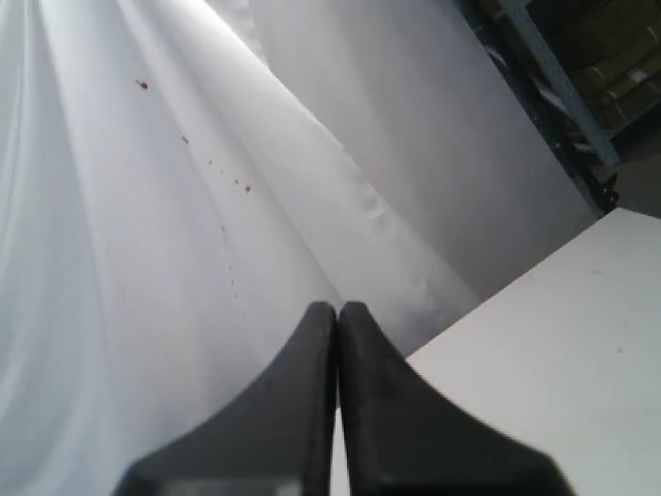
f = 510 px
Prompt: Can you measure the surface at (273,193) to the surface at (584,213)? Use cm. Answer in a sentence.
Response: The distance of the surface at (273,193) from the surface at (584,213) is about 54.4 cm.

Prompt: How far is the surface at (276,396) from the surface at (401,182)? Use cm. Answer in a sentence.
Response: distance from the surface at (276,396) to the surface at (401,182) is roughly 81.0 cm

Prompt: Tell me how far into the scene the surface at (276,396) sits, measured from the camera. Use cm. Answer in a sentence.
Response: The photo places the surface at (276,396) at a depth of 7.6 cm.

Prompt: distance the surface at (435,135) and the surface at (39,25)
Use cm. Answer in a sentence.
Response: The distance of the surface at (435,135) from the surface at (39,25) is about 64.6 cm.

Prompt: How far does the surface at (401,182) lie from the point of view of this shot? Use cm. Answer in a sentence.
Response: The estimated depth of the surface at (401,182) from the camera is 87.0 cm.

